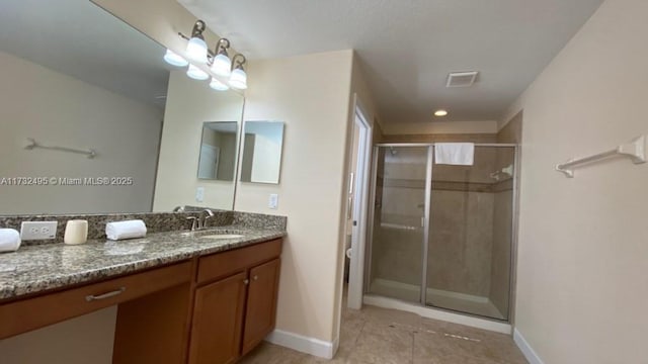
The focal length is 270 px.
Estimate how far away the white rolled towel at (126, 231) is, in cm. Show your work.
Edges: (104, 232), (146, 227)
Actual span ≈ 21.8 cm
Span in pixels = sqrt((146 - 104)^2 + (232 - 227)^2) = 42 px
Distance from the camera = focal length * actual span / span in pixels = 270 * 21.8 / 42 = 140.1 cm
